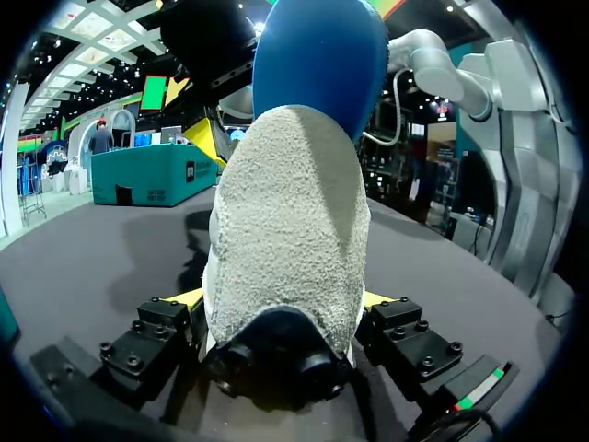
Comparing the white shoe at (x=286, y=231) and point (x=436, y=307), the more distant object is point (x=436, y=307).
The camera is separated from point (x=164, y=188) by 14 inches.
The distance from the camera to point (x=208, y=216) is 13 inches.
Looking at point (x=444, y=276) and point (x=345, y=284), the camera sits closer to point (x=345, y=284).
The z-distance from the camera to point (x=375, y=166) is 98 inches.
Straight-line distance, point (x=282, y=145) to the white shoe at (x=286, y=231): 1 inch.
